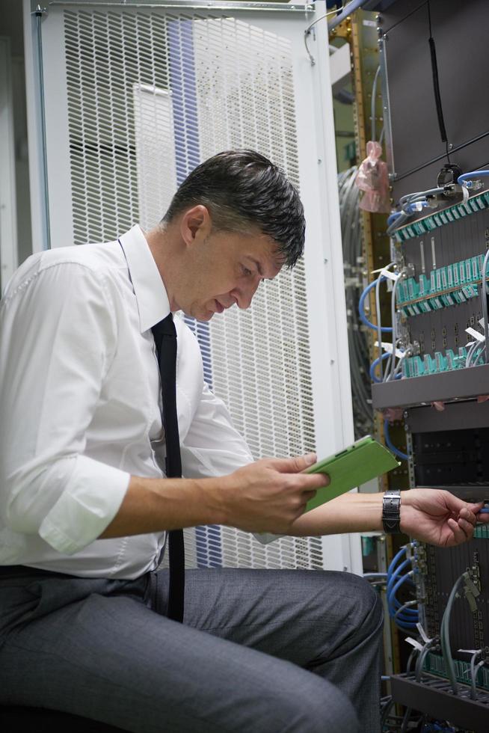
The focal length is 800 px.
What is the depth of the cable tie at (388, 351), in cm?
204.6
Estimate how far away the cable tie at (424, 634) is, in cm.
192.6
